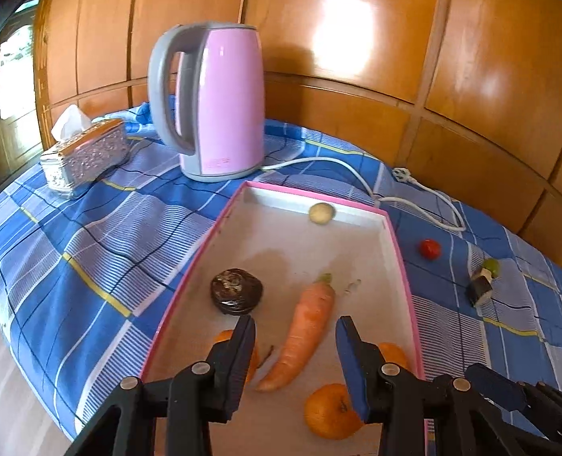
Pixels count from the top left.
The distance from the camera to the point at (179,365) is 14.5 cm.
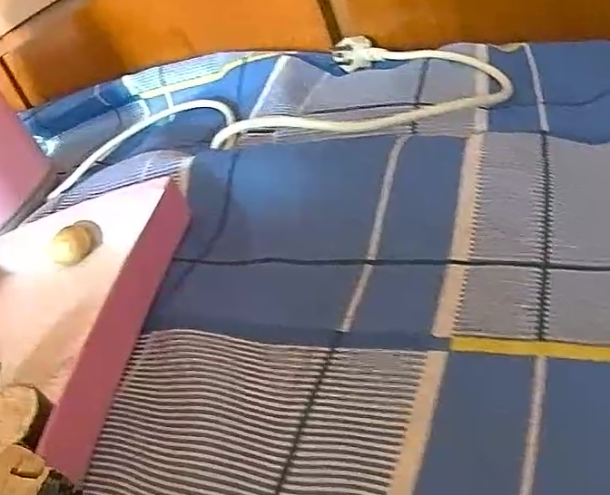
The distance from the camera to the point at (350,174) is 30.1 cm.
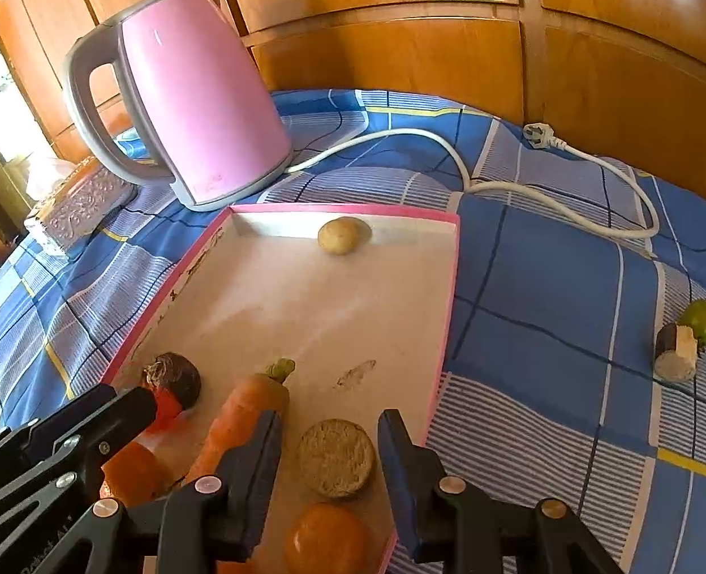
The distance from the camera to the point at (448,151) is 33.7 cm.
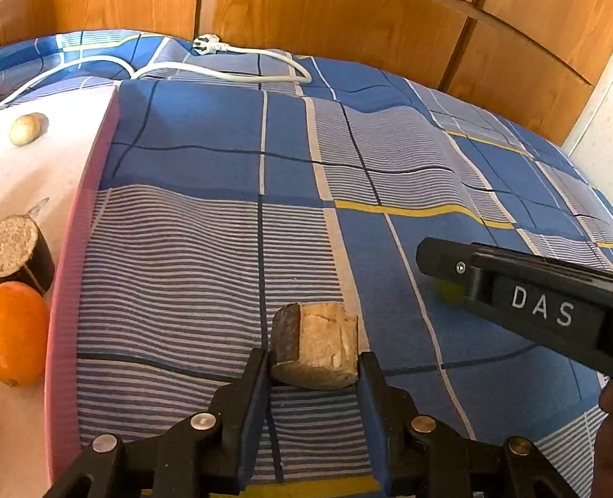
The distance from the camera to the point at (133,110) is 22.8 cm.
